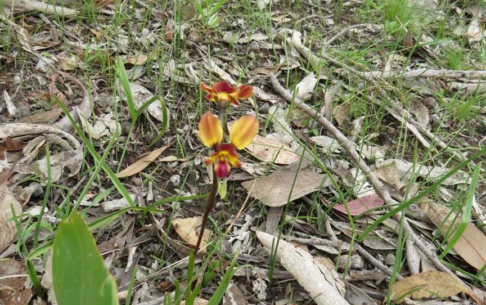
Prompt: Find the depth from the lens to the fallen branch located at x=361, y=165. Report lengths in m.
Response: Roughly 0.580 metres.

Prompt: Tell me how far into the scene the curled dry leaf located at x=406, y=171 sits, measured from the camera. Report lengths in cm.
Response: It's roughly 60.0 centimetres from the lens.

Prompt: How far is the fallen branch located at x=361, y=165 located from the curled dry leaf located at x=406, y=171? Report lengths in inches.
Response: About 2.0 inches apart.

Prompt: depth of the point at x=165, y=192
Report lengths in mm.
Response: The depth is 548 millimetres.

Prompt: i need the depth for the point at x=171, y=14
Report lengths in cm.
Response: Depth: 74.4 centimetres.

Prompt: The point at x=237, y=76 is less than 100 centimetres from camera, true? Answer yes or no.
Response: yes

